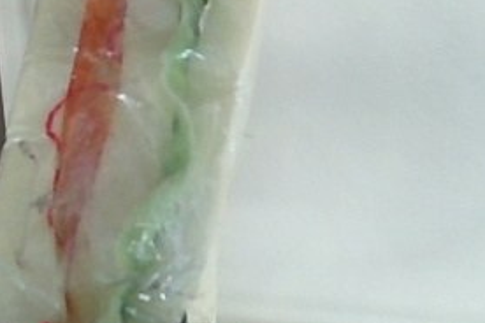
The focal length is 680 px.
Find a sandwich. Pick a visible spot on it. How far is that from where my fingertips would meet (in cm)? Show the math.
Where the fingertips would meet: at (119, 295), depth ≈ 16.3 cm
Sandwich: at (127, 111), depth ≈ 12.5 cm
Forward = object depth - fingertip depth = 12.5 - 16.3 = -3.8 cm
Right of the fingertips ≈ 0.4 cm
Down from the fingertips ≈ -4.6 cm
Straight-line distance = √(forward² + right² + down²) = √((-3.8)² + 0.4² + (-4.6)²) = 6.0 cm
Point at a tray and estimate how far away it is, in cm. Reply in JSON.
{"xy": [484, 174], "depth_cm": 28.7}
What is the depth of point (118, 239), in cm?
11.5
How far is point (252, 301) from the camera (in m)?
0.330
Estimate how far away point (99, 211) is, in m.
0.117
